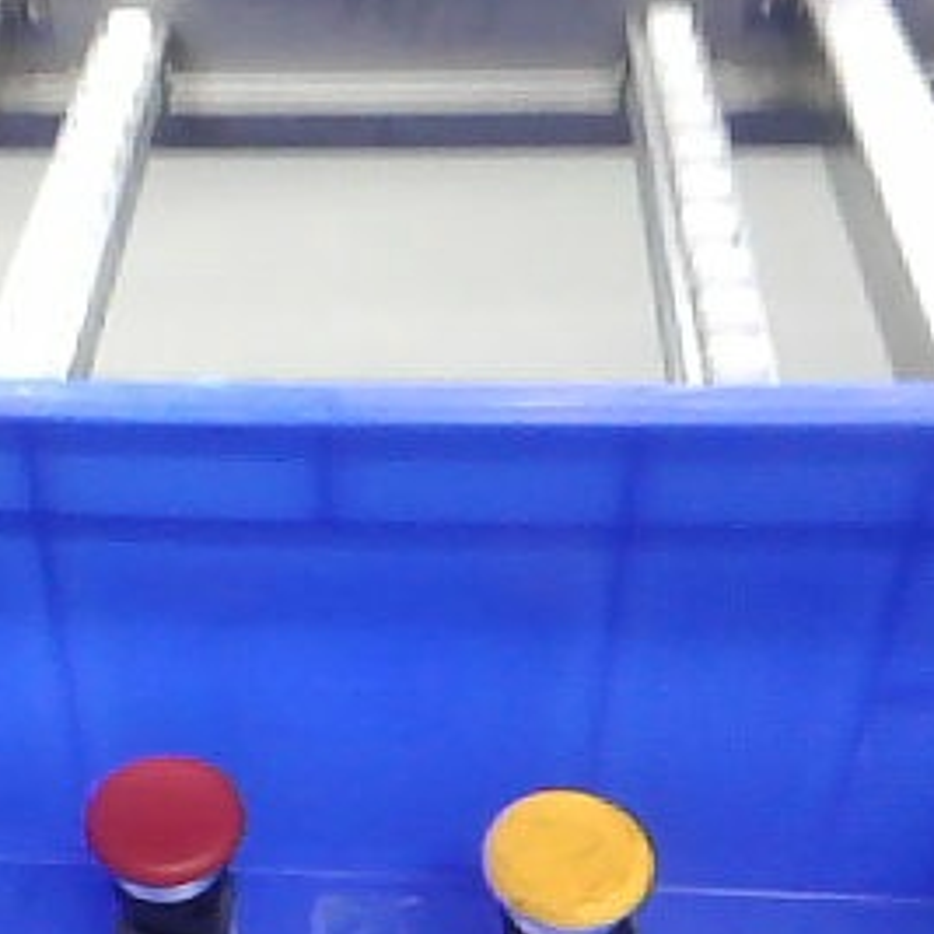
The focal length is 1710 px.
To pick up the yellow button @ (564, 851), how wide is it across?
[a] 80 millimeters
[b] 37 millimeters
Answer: b
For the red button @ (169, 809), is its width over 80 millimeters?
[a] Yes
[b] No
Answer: b
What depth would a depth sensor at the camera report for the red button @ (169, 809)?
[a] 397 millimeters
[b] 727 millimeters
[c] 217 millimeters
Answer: a
